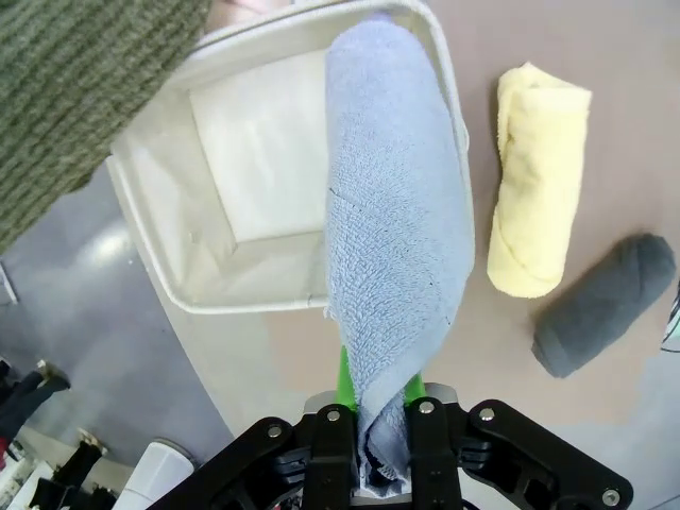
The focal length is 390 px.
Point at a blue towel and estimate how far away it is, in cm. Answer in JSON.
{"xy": [400, 236], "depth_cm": 13.5}
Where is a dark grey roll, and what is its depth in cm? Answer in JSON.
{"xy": [606, 302], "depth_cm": 35.3}
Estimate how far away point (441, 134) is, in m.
0.160
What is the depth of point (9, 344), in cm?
245.2
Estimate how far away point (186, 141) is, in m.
0.383
